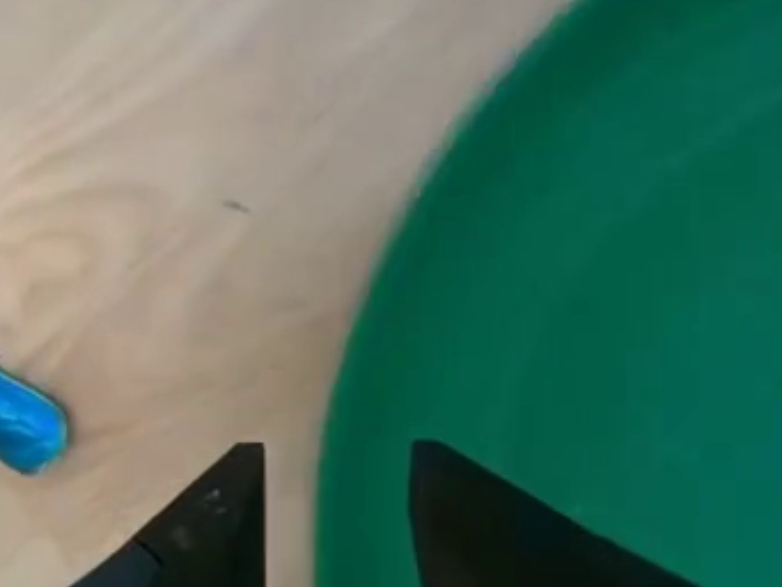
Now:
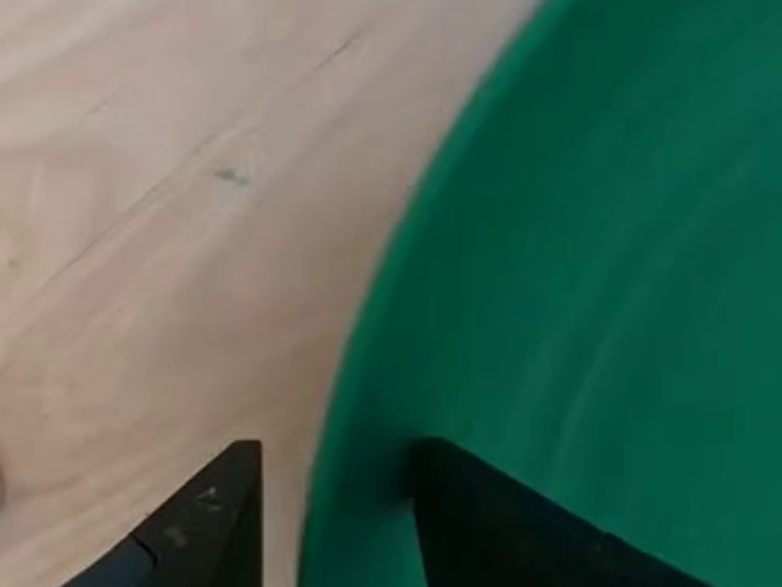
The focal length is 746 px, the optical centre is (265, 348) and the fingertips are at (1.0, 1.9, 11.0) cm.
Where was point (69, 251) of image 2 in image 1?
[126, 260]
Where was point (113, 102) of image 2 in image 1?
[156, 153]
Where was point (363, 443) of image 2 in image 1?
[360, 413]
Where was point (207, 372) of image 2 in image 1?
[228, 347]
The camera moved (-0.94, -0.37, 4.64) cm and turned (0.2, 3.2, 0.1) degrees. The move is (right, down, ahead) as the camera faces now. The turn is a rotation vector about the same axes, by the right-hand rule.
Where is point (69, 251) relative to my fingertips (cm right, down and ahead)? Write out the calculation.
Match in image 1: (126, 260)
Lens distortion: small
With the camera's turn undone = (126, 260) rotated by (-0.2, -3.2, -0.1) degrees = (82, 262)
Parallax in x = 82 - 69 = 13 px
Pixels from centre = 82 - 265 = -183 px
Depth = (focal length · move right - pixels from centre · move ahead) / parallax = (746 · (-0.94) - (-183) · 4.64) / 13 = (-701.24 - (-849.12)) / 13 = 147.88 / 13 = 11.4 cm
Right of the camera = (x - centre x) · depth / focal length = (69 - 265) · 11.4 / 746 = -3.0 cm
Down from the camera = (y - centre y) · depth / focal length = (251 - 348) · 11.4 / 746 = -1.5 cm
From the fingertips = (right, down, depth) - fingertips = (-3.0, -1.5, 11.4) - (1.0, 1.9, 11.0) = (-4.0, -3.4, 0.4) cm
Would the fingertips close on that exact spot? no
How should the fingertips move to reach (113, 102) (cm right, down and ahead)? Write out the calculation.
Match in image 1: (156, 153)
Lens distortion: small
With the camera's turn undone = (156, 153) rotated by (-0.2, -3.2, -0.1) degrees = (113, 154)
Parallax in y = 154 - 102 = 52 px
Pixels from centre = 154 - 348 = -194 px
Depth = (focal length · move down - pixels from centre · move ahead) / parallax = (746 · (-0.37) - (-194) · 4.64) / 52 = (-276.02 - (-900.16)) / 52 = 624.14 / 52 = 12.0 cm
Right of the camera = (x - centre x) · depth / focal length = (113 - 265) · 12.0 / 746 = -2.4 cm
Down from the camera = (y - centre y) · depth / focal length = (102 - 348) · 12.0 / 746 = -4.0 cm
From the fingertips = (right, down, depth) - fingertips = (-2.4, -4.0, 12.0) - (1.0, 1.9, 11.0) = (-3.4, -5.9, 1.0) cm
Would the fingertips close on that exact spot? no
